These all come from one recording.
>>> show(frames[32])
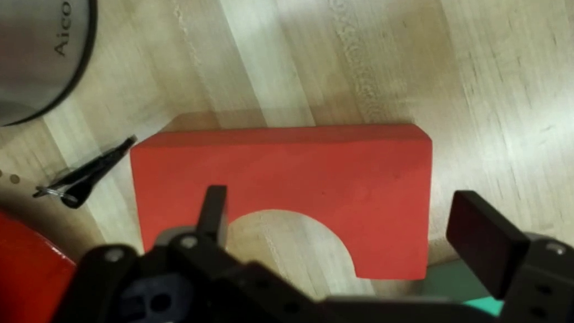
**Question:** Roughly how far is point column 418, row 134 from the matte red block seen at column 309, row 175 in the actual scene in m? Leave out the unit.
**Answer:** 0.058

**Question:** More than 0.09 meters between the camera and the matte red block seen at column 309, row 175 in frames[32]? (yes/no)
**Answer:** Yes

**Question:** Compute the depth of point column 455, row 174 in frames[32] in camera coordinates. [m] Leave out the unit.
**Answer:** 0.232

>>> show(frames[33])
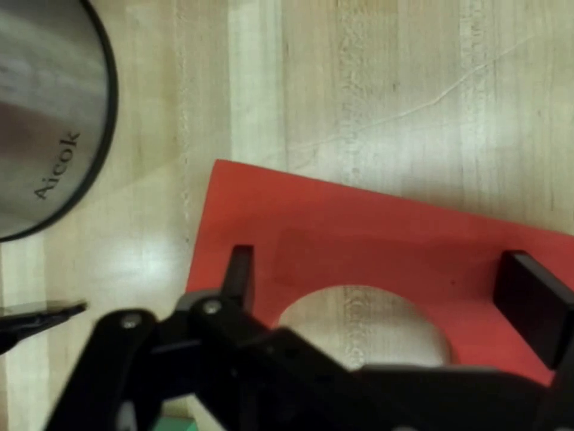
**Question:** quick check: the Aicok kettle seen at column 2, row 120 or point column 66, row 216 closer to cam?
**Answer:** Aicok kettle seen at column 2, row 120

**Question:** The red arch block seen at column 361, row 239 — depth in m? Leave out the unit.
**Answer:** 0.171

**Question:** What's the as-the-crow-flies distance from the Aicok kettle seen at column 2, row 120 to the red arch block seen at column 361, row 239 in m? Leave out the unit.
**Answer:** 0.146

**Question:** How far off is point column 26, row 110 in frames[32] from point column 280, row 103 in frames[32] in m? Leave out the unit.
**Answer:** 0.147

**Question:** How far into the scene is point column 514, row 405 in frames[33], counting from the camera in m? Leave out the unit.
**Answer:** 0.084

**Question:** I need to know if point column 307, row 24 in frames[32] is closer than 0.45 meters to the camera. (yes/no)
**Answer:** Yes

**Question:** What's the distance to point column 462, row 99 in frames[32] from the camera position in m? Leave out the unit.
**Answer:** 0.220

